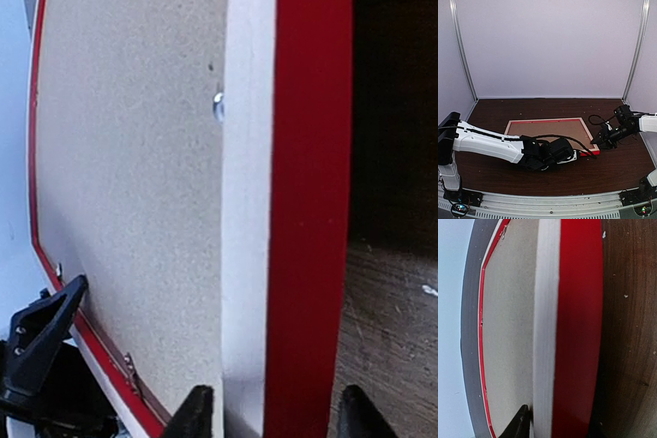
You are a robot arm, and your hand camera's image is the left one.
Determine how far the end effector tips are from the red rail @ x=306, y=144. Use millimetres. 65 mm
